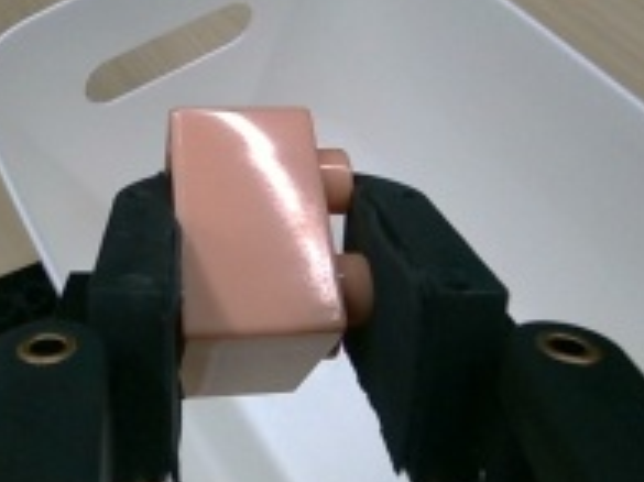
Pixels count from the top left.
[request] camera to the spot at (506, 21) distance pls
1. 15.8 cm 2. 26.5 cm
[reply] 2
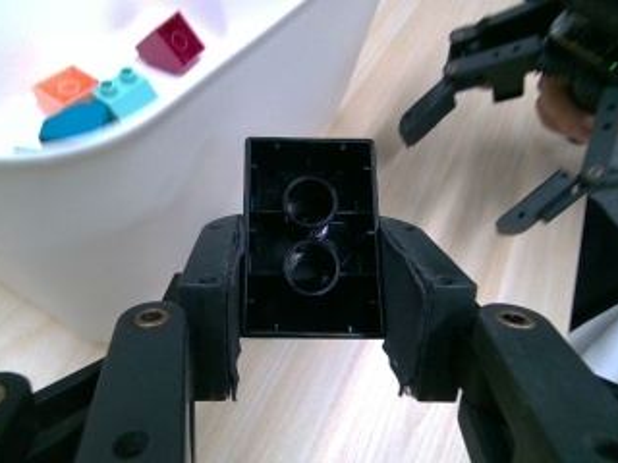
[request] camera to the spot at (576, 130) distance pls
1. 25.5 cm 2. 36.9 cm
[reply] 1
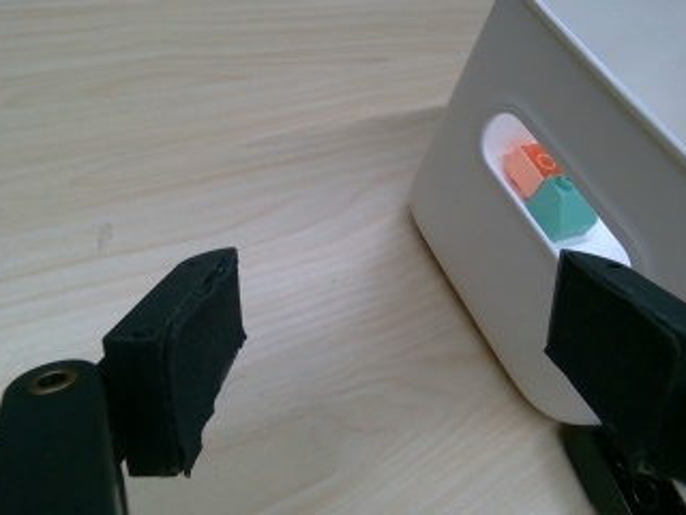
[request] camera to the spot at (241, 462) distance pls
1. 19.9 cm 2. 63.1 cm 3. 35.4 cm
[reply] 1
